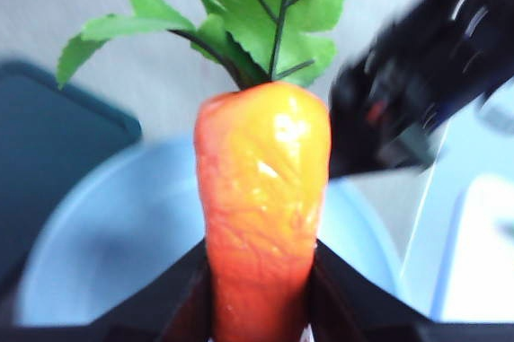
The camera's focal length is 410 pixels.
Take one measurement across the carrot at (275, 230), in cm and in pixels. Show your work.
Real span ≈ 2.9 cm
Edges: (206, 230), (316, 230)
Span in the image = 316 - 206 = 110 px
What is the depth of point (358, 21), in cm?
52.9
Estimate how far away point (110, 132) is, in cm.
37.8
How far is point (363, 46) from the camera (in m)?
0.503
